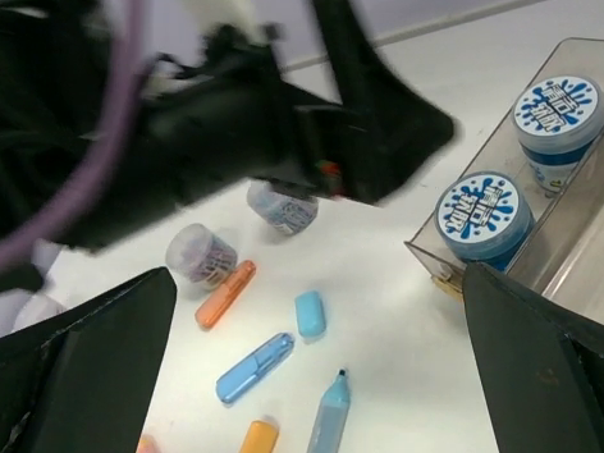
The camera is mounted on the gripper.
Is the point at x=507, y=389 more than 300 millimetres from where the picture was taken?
No
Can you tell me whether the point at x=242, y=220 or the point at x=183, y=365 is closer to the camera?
point at x=183, y=365
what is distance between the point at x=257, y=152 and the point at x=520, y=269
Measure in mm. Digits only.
195
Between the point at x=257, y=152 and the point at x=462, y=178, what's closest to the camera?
point at x=257, y=152
